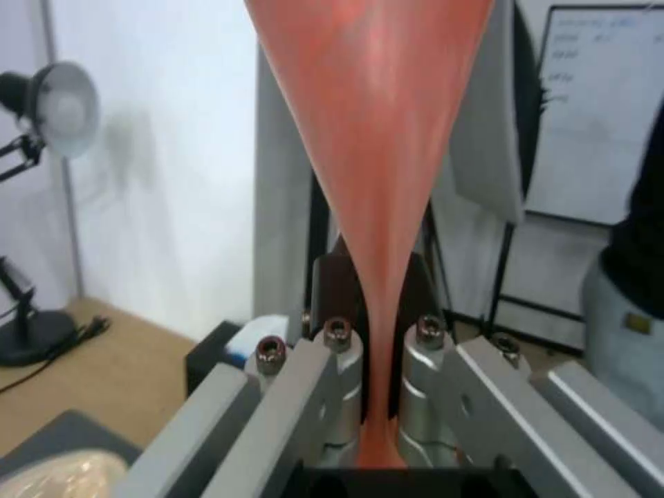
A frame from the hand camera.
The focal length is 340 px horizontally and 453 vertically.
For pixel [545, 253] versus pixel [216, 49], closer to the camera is pixel [216, 49].
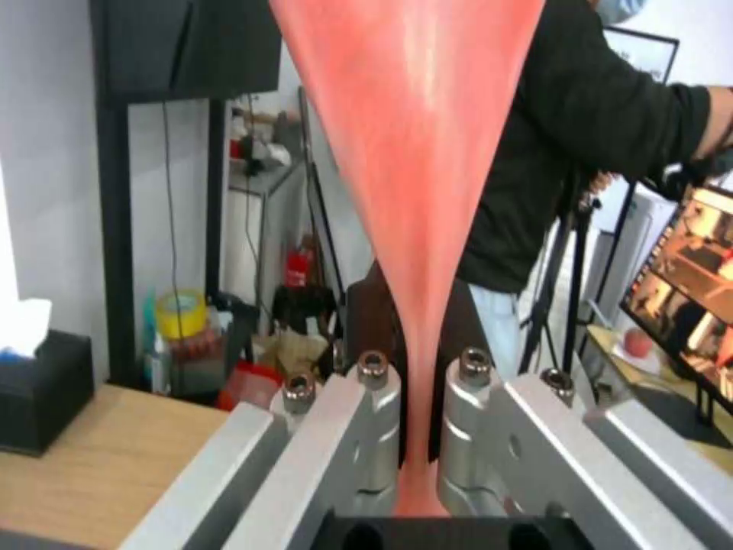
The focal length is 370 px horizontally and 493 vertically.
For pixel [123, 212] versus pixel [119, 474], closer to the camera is pixel [119, 474].
